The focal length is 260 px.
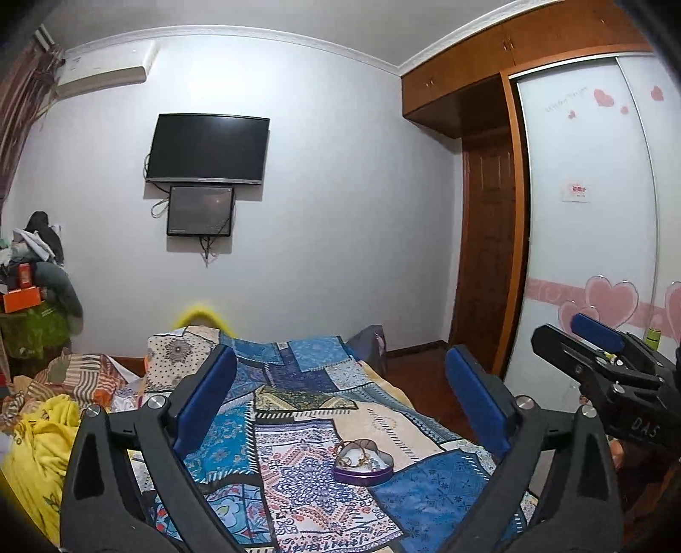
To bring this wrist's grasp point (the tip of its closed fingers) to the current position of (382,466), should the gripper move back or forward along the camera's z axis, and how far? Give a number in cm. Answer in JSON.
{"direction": "forward", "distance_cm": 22.0}

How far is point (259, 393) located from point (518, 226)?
1278mm

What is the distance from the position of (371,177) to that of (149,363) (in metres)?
1.74

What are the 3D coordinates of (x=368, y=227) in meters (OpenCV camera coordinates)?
(0.197, -0.336, 1.847)

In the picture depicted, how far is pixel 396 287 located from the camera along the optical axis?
2022 mm

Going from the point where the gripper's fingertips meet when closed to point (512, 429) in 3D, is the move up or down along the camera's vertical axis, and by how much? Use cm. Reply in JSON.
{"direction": "down", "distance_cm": 1.9}

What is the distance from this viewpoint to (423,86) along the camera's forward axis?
5.153 ft

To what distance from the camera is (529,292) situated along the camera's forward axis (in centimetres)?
104.6

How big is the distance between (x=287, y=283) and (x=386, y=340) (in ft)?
3.14

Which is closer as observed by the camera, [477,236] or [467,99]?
[467,99]

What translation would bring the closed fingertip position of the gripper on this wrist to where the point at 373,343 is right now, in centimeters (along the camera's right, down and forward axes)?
(21.5, 42.0, 154.5)

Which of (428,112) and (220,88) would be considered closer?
(220,88)

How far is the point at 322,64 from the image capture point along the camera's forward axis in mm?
1503

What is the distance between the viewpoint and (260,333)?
63.28 inches

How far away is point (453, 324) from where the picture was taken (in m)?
2.25

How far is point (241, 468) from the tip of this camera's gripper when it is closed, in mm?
378

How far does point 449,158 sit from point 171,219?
2.29 metres

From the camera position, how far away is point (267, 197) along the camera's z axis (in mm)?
1515

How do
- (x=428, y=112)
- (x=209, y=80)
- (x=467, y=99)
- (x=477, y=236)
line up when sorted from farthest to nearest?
(x=477, y=236) > (x=428, y=112) > (x=467, y=99) > (x=209, y=80)

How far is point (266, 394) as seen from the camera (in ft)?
1.75

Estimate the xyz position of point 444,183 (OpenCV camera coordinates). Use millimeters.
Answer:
(931, -815, 2124)

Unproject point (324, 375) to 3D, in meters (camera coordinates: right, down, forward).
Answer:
(-0.059, 0.349, 0.853)

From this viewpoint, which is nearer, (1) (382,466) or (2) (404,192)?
(1) (382,466)

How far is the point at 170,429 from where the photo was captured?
0.06 meters

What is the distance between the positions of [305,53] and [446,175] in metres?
1.60

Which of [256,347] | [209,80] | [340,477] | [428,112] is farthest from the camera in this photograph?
[428,112]

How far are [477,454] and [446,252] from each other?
207.5cm
